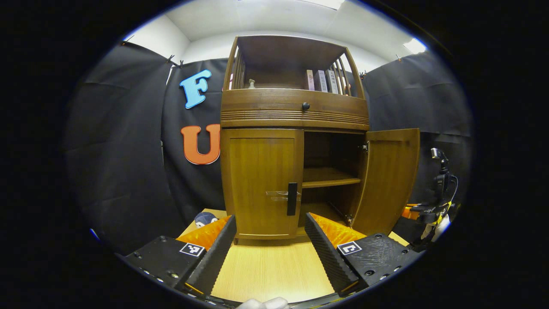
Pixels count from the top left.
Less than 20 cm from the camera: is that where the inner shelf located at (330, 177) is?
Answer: no
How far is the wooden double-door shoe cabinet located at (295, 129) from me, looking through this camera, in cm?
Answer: Estimated at 42.0 cm.
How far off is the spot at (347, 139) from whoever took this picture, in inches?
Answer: About 22.9 in from the camera.
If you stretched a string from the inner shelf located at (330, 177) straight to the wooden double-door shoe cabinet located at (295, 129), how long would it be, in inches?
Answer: They're about 11.0 in apart.
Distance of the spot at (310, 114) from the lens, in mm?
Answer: Estimated at 417 mm.
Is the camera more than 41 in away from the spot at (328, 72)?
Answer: no
